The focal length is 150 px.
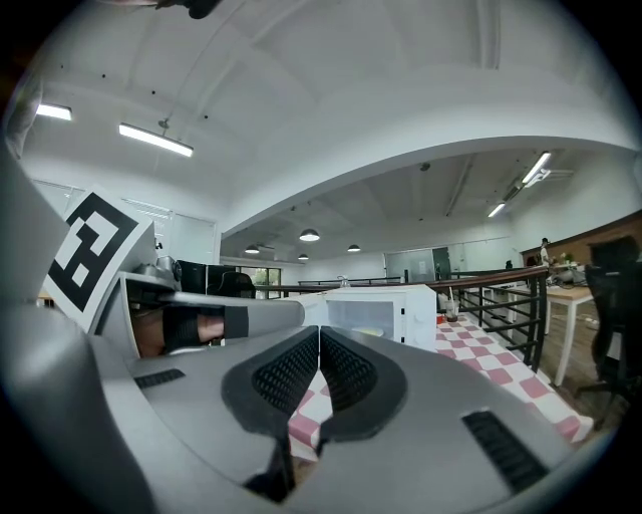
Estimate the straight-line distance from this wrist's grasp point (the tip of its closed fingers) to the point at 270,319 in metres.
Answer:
0.032

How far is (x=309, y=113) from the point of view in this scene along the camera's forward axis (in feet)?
6.414

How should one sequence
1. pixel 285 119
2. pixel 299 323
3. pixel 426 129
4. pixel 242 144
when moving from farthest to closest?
pixel 242 144 → pixel 285 119 → pixel 426 129 → pixel 299 323

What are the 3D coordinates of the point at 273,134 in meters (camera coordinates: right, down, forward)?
(-0.919, -2.245, 2.293)

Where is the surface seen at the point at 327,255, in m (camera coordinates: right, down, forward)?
(0.183, 0.013, 6.108)

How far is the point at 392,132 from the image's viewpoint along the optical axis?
122.8 centimetres

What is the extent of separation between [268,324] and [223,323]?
3.1 centimetres

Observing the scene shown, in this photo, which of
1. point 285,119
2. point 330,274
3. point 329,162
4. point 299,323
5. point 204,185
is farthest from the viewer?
point 330,274

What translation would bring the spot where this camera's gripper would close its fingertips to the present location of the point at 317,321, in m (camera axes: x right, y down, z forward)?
(-0.015, 0.217, 0.478)

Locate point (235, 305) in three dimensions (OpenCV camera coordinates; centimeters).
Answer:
(-5.1, 3.0, 7.9)

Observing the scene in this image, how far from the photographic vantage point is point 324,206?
424.0 centimetres

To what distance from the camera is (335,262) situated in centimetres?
590.9

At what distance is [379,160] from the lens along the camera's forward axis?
1276mm

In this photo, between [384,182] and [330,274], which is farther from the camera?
[330,274]

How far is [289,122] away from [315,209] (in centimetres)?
248.7

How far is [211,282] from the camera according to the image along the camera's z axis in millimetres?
1433

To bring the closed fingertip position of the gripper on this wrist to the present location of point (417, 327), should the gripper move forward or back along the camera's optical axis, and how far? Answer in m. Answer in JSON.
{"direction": "forward", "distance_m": 0.306}

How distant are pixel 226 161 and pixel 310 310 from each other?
3727 millimetres

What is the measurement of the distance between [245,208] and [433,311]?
3.063 meters

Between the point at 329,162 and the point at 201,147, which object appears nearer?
the point at 329,162

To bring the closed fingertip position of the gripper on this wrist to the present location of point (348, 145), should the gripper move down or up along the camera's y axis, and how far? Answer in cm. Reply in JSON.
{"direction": "up", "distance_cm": 132.2}

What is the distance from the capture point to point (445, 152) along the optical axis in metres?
1.015

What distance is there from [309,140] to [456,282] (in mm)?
2431

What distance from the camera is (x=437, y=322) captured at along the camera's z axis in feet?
2.366

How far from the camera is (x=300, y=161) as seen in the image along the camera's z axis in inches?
75.63

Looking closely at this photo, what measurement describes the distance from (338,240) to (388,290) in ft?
18.129

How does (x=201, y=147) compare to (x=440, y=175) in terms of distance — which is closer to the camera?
(x=201, y=147)
